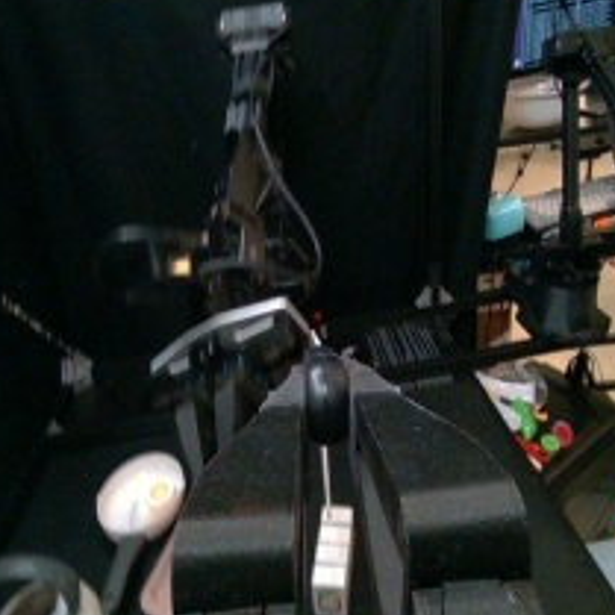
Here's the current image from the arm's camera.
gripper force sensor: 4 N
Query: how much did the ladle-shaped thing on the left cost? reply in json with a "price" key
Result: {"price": "can't tell from the photo"}
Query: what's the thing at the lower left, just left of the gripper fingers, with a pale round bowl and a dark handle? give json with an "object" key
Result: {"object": "a ladle or big spoon"}
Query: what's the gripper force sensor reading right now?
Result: the gripper force sensor reads 4 N.
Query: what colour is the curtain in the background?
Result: it's black
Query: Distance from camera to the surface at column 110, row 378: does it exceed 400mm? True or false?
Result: True.
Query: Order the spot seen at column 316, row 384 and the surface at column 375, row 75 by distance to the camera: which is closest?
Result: The nearer to the camera, of the spot seen at column 316, row 384 and the surface at column 375, row 75, is the spot seen at column 316, row 384.
